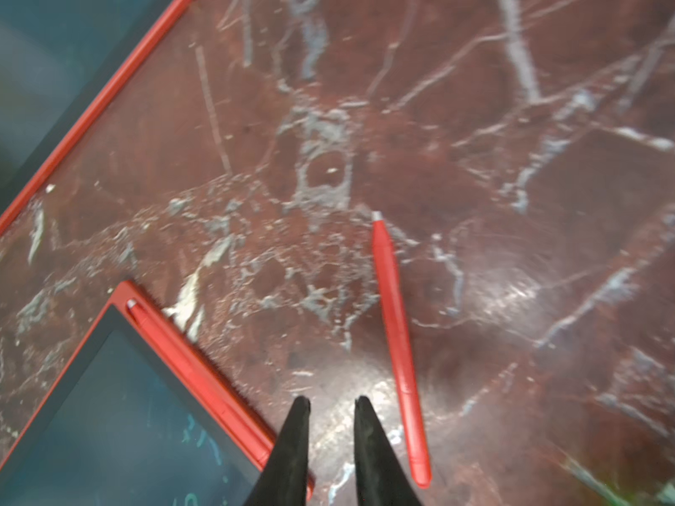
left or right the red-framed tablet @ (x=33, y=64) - Left
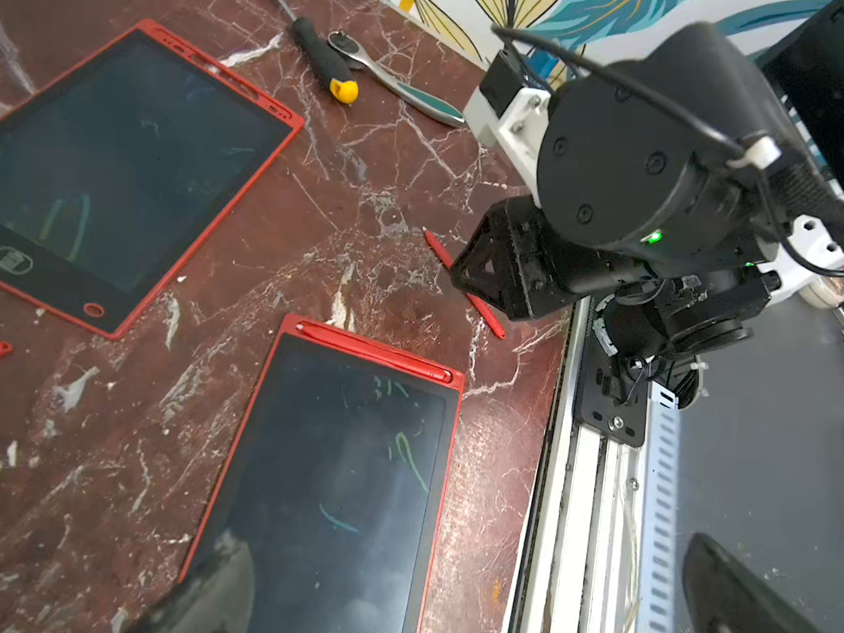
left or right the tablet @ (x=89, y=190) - Left
